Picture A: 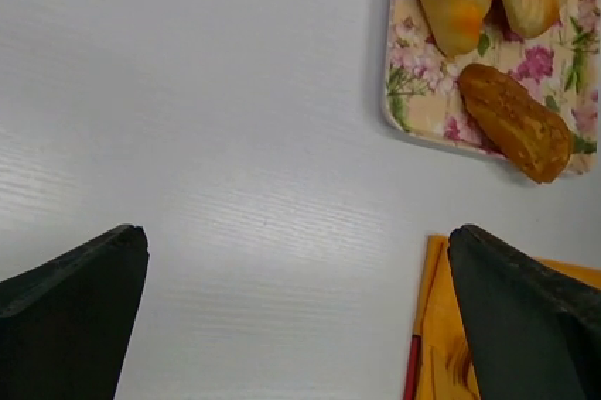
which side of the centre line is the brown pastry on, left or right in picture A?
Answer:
Right
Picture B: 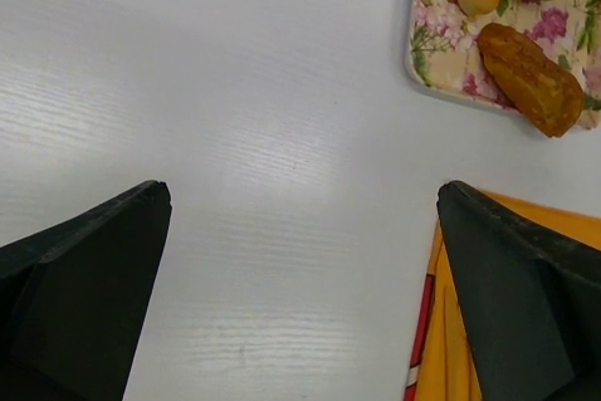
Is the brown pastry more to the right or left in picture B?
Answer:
Right
